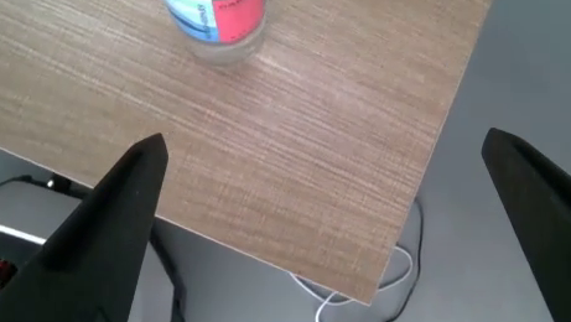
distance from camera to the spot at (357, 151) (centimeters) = 29.3
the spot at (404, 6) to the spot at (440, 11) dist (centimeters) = 2.8
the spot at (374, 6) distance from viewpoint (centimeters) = 30.1
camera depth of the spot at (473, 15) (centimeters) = 30.7
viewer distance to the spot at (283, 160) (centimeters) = 28.6
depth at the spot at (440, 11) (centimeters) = 30.5
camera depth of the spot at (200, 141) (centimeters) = 28.0
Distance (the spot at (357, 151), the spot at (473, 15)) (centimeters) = 14.0
